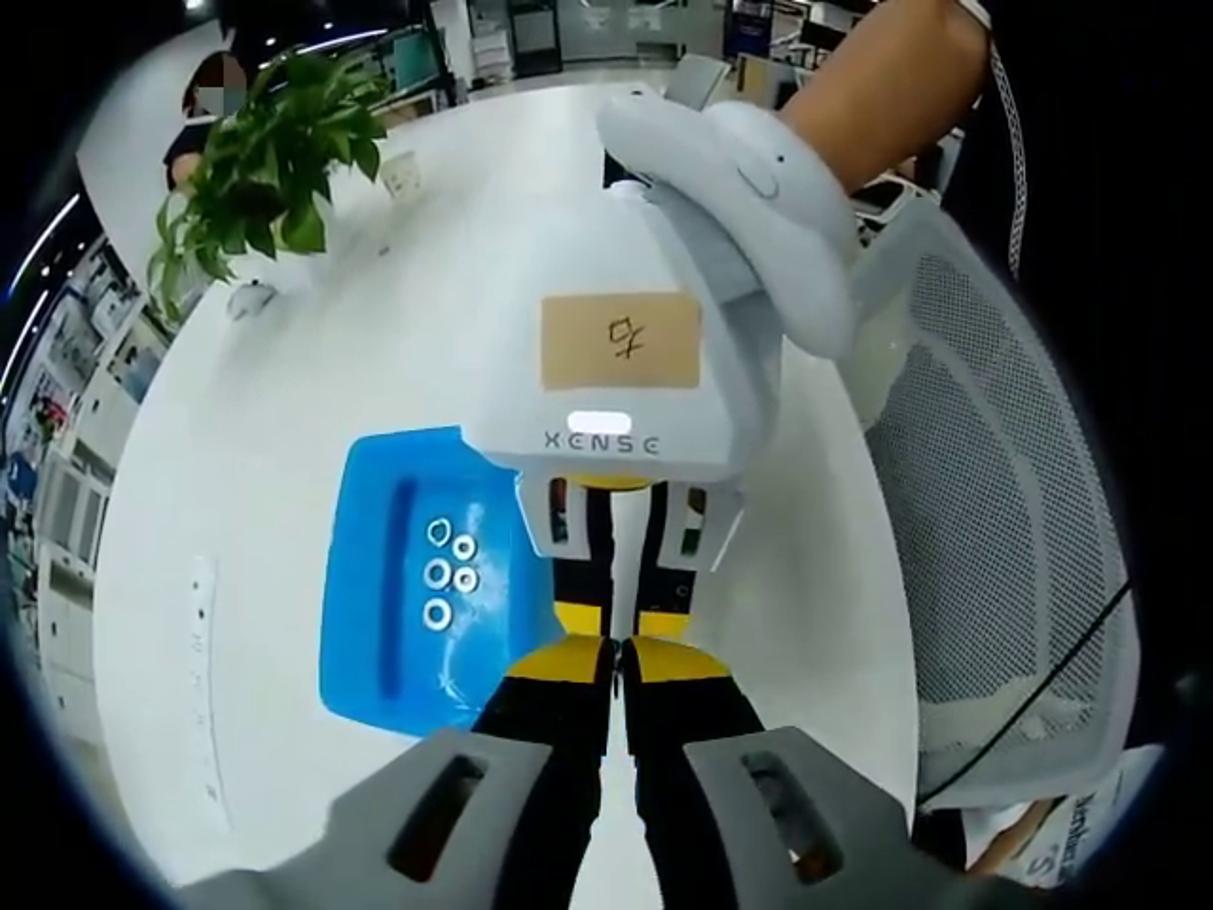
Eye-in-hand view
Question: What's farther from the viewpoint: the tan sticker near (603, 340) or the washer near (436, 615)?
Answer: The washer

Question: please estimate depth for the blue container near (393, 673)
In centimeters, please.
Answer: 19.2 cm

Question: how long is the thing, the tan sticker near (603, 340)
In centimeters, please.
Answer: 2.5 cm

